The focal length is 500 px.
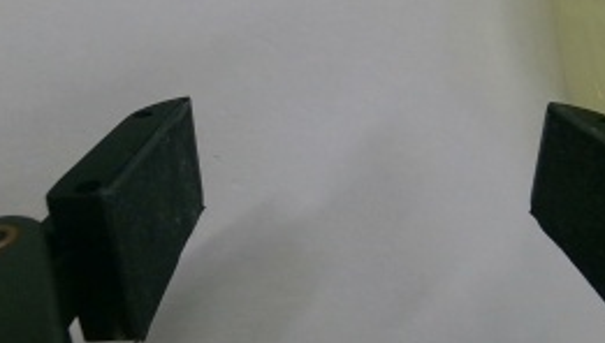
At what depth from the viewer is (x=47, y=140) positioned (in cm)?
13.6

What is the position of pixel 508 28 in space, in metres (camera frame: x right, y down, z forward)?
(0.088, -0.061, 0.206)

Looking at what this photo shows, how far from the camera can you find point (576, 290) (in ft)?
0.49

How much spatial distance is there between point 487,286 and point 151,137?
0.343ft

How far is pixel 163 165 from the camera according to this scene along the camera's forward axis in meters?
0.09

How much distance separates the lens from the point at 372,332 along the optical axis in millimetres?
129

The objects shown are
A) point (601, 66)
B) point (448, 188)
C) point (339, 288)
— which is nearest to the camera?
point (339, 288)

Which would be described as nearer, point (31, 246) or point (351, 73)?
point (31, 246)

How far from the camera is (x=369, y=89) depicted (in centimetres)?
17.1

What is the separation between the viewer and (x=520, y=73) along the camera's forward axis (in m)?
0.19

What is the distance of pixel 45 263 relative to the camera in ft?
0.22

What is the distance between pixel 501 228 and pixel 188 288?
94 millimetres

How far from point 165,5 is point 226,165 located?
64 millimetres

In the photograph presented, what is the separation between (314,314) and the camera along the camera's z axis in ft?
0.42

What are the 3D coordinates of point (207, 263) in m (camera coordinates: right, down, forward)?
(-0.024, 0.023, 0.129)

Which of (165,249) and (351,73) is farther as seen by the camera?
(351,73)

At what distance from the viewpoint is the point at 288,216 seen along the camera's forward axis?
14.1cm

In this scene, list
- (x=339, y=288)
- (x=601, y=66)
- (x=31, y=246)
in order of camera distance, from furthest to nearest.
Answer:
(x=601, y=66) → (x=339, y=288) → (x=31, y=246)

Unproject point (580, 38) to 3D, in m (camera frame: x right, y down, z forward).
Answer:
(0.124, -0.059, 0.212)

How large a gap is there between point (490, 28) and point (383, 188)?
3.87 inches

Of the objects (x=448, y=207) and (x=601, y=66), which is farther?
(x=601, y=66)

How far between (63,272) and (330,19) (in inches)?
5.42
